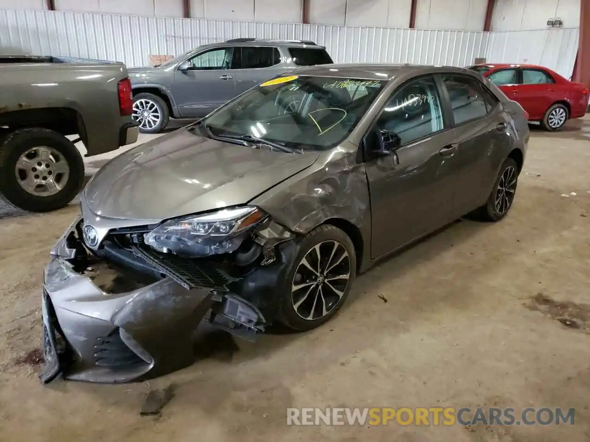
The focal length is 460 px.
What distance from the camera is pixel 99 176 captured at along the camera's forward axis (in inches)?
114

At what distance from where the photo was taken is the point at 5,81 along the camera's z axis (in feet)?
13.5

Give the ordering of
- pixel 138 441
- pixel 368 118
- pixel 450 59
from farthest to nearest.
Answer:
1. pixel 450 59
2. pixel 368 118
3. pixel 138 441

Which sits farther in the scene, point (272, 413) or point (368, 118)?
point (368, 118)

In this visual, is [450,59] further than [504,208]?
Yes

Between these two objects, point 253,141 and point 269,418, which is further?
point 253,141

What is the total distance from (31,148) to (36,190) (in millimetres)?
408

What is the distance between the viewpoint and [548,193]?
18.2 ft

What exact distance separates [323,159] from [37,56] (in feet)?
16.1

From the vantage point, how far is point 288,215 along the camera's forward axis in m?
2.41

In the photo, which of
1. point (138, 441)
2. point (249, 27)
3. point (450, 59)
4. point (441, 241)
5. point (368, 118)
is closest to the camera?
point (138, 441)

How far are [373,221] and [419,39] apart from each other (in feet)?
43.3

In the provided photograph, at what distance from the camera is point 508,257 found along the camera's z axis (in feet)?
12.6

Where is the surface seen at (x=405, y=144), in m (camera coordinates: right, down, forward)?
(0.73, -0.51, 3.08)

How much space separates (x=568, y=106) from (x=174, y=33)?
363 inches

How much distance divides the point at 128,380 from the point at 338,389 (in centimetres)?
103

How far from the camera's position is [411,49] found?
14.4 m

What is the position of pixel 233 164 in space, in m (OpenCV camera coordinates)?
(-0.35, -0.32, 2.65)

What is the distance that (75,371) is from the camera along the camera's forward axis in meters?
2.32

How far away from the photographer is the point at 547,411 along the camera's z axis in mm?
2252

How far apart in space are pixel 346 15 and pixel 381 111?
11866mm

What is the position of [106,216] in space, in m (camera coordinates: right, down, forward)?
(-0.98, -0.02, 2.43)

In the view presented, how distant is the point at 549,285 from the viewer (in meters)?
3.41
